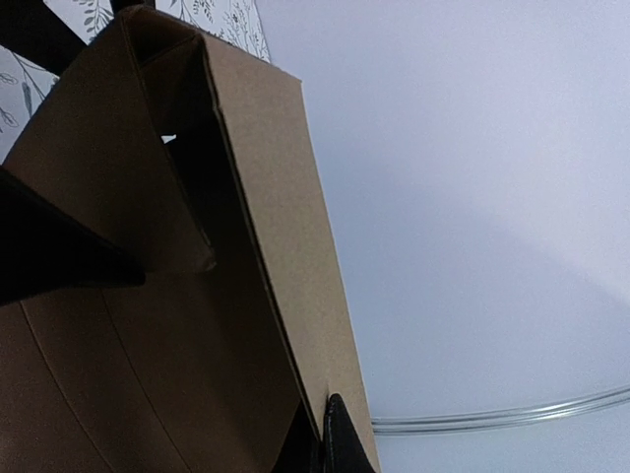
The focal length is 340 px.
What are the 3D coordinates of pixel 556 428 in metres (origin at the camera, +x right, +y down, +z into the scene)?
(0.522, 0.421, 0.514)

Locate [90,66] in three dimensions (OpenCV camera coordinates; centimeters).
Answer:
(-5.2, -3.8, 5.8)

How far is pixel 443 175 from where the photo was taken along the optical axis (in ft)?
1.648

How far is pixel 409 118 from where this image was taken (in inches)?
19.33

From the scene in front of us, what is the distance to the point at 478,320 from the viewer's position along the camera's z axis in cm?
55.8

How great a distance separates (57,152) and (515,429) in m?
0.843

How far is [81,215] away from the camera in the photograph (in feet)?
0.251

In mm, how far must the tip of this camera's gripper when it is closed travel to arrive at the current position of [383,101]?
491

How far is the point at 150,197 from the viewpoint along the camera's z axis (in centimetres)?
7.1

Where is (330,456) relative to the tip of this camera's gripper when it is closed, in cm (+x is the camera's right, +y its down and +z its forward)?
(0.2, -0.5, -3.1)

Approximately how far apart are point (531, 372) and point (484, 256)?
11.59 inches

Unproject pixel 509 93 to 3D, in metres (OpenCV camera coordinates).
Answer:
(0.296, -0.217, 0.426)

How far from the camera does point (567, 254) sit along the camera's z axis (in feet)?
1.536

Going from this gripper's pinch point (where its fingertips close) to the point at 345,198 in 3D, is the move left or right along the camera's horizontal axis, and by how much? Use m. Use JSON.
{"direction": "right", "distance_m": 0.047}

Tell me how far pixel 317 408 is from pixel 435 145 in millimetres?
491

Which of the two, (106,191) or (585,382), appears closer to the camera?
(106,191)

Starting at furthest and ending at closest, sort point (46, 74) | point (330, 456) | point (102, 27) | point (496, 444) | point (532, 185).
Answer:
point (496, 444) → point (532, 185) → point (102, 27) → point (46, 74) → point (330, 456)

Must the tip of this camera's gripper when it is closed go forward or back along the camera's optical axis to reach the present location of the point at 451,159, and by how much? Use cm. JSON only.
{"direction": "forward", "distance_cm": 39.7}

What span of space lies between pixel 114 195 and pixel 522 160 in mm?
543

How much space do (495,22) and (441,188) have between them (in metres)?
0.288

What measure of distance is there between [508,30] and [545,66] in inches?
3.18

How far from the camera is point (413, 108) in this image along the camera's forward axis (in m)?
0.484

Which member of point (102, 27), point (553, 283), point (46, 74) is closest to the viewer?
point (46, 74)

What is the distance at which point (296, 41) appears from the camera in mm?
502

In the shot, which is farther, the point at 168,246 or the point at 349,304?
the point at 349,304

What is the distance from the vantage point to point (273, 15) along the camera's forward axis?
0.495 m

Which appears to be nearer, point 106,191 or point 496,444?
point 106,191
